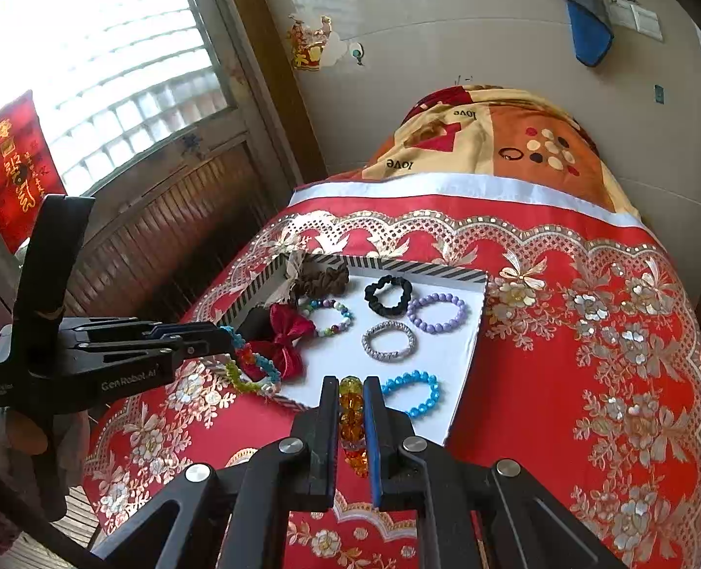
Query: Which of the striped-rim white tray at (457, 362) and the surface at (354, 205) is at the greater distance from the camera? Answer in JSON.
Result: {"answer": "surface at (354, 205)"}
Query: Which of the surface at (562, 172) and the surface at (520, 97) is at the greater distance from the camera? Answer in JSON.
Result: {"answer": "surface at (520, 97)"}
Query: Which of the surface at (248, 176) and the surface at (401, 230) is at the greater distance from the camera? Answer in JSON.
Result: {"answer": "surface at (248, 176)"}
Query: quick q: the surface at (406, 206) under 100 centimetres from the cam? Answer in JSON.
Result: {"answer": true}
